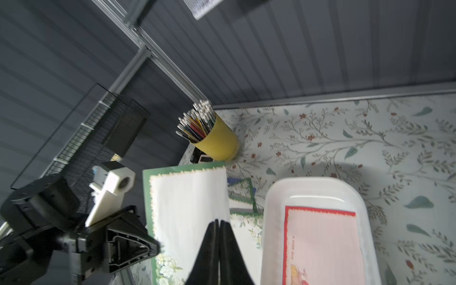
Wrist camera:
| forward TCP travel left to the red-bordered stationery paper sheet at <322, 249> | 12 centimetres |
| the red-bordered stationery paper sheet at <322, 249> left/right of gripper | right |
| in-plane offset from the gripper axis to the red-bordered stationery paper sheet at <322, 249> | right: 18 centimetres; down: 21 centimetres |
